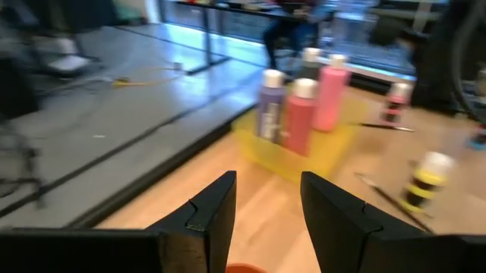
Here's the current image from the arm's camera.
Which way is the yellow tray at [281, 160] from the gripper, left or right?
Right.
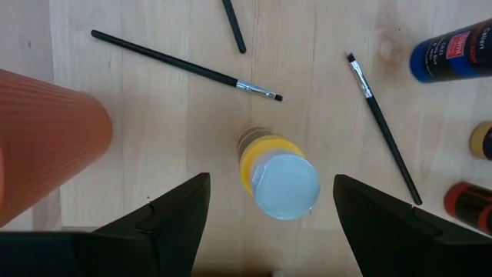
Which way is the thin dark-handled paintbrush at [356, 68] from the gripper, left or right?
Right.
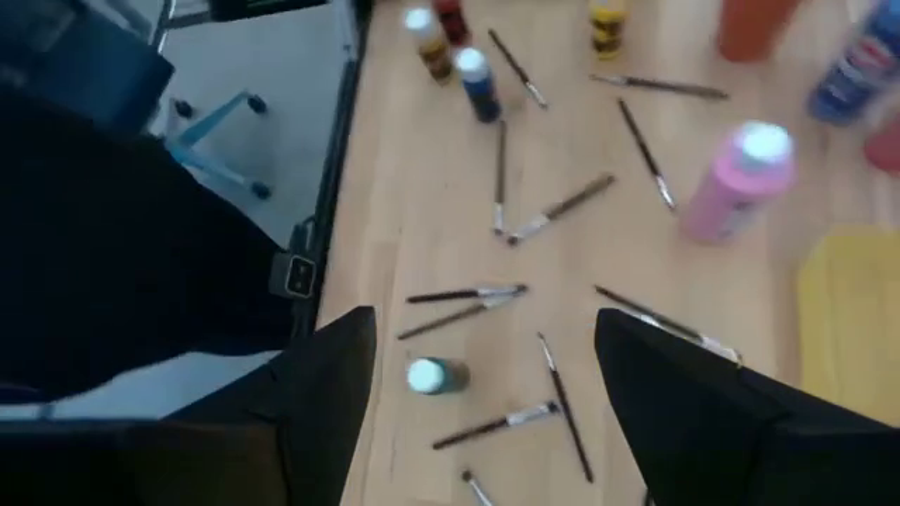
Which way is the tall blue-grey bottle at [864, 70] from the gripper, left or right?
Right.
